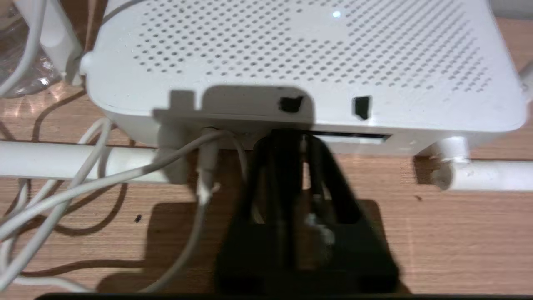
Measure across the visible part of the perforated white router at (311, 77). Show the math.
Physical size ≈ 19.5 cm
Endpoints: (86, 77), (518, 77)
Size in pixels = 518 - 86 = 432 px
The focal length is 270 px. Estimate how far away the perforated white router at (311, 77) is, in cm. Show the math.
Distance = focal length · physical size / size in pixels = 270 · 19.5 / 432 = 12.2 cm
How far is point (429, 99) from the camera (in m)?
0.117
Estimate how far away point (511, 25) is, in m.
0.201
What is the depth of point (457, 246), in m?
0.131
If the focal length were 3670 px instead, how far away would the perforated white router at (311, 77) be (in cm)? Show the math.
Distance = focal length · physical size / size in pixels = 3670 · 19.5 / 432 = 165.7 cm
